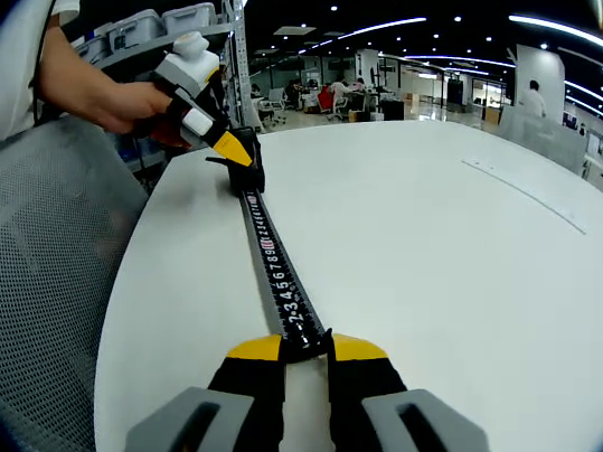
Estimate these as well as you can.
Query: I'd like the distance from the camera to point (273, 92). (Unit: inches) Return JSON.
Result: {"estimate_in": 192.9}
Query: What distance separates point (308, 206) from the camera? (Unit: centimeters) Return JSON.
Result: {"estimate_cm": 27.2}
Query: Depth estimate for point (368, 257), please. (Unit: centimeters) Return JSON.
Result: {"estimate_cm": 19.2}
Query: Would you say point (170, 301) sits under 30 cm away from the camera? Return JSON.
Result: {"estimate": true}
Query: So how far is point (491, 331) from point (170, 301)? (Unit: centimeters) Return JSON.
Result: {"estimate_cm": 24.2}
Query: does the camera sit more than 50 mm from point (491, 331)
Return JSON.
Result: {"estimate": true}
